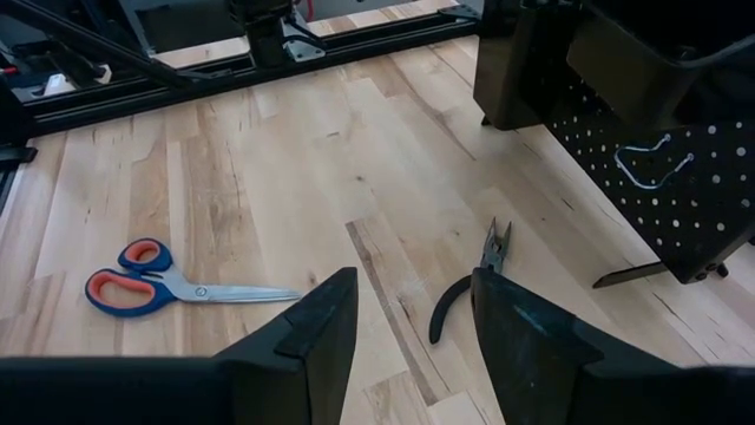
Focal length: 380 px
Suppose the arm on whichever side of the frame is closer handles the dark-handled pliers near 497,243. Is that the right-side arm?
Yes.
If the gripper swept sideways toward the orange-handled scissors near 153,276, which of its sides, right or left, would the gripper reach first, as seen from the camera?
Right.
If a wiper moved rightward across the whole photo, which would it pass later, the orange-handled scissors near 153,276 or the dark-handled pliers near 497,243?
The dark-handled pliers.
